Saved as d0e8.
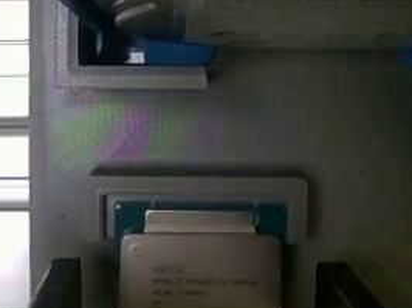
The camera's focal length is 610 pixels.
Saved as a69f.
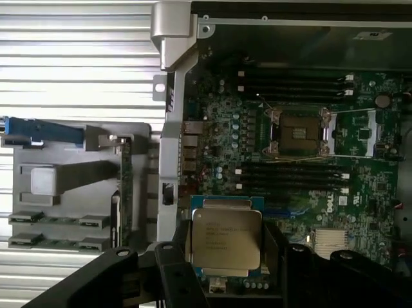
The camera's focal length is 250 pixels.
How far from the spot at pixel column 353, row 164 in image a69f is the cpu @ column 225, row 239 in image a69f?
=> 30.5 centimeters.
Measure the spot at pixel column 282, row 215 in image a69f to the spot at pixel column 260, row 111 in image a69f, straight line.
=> 15.5 centimeters.
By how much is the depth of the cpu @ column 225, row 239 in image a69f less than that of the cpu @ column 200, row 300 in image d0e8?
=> 2.4 centimeters.
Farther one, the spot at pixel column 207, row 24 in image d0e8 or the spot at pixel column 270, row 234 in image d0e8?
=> The spot at pixel column 270, row 234 in image d0e8.
